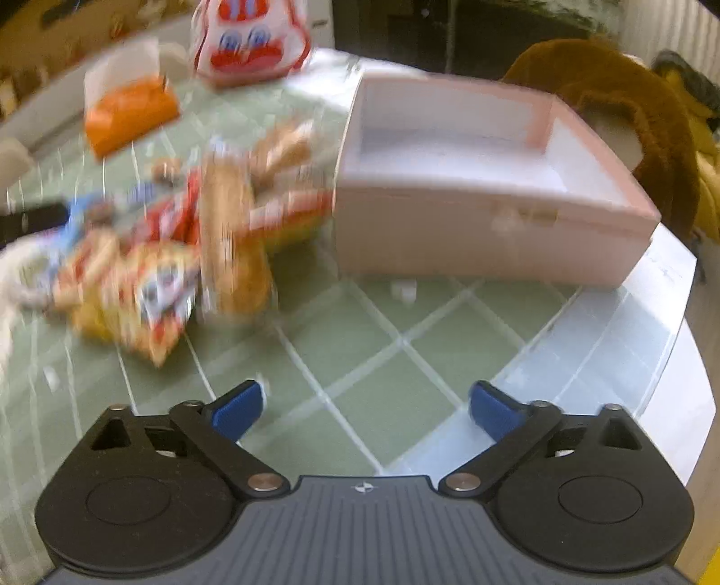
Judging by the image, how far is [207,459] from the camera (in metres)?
0.062

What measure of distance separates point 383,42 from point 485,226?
2829 millimetres

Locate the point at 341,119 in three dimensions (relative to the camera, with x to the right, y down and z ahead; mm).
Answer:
(-25, -206, 334)

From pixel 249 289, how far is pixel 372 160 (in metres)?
0.170

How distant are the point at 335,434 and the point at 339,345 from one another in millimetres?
48

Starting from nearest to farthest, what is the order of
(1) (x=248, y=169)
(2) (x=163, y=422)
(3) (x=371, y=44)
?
(2) (x=163, y=422), (1) (x=248, y=169), (3) (x=371, y=44)

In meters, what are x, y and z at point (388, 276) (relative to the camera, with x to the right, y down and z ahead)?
(0.014, -0.016, 0.200)

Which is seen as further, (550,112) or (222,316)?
(550,112)

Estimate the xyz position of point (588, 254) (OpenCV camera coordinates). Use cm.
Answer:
(12.8, -2.8, 15.9)

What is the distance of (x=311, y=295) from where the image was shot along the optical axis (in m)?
0.196

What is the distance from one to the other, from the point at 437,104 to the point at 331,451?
0.999 feet

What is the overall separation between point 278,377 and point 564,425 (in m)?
0.136

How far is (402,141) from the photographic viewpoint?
0.957 feet

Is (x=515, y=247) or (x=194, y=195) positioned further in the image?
(x=194, y=195)

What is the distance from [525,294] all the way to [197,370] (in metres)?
0.198

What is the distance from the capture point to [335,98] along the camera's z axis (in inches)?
14.73

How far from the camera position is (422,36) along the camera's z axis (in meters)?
1.714

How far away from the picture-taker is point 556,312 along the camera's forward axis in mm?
181

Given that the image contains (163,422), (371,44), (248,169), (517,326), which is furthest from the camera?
(371,44)

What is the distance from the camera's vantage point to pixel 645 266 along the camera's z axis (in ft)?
0.656

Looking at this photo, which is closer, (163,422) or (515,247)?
(163,422)

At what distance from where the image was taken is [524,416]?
0.286ft

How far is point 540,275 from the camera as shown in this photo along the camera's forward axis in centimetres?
18.3
